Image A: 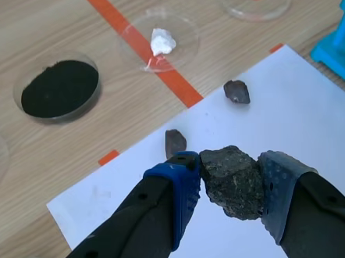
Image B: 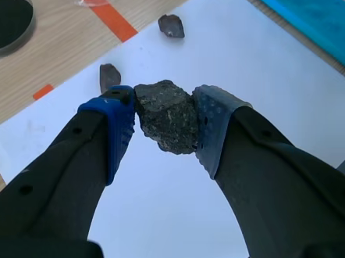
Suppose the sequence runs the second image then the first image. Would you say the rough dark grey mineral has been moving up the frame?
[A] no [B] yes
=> [A]
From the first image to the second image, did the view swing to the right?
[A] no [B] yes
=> [B]
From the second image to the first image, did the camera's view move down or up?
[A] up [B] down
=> [A]
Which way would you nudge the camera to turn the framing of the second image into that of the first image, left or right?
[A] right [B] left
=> [B]
